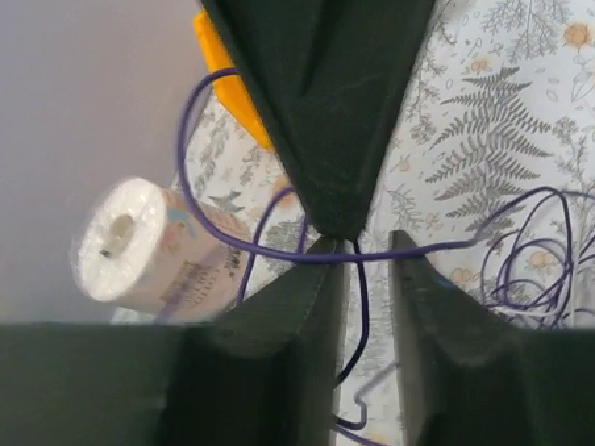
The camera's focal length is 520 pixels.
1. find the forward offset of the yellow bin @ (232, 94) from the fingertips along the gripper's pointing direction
11.4 inches from the fingertips.
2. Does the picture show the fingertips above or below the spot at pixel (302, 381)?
In the picture, the fingertips are above the spot at pixel (302, 381).
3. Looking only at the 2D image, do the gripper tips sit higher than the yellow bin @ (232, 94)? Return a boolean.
False.
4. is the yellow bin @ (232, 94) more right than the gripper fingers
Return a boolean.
False
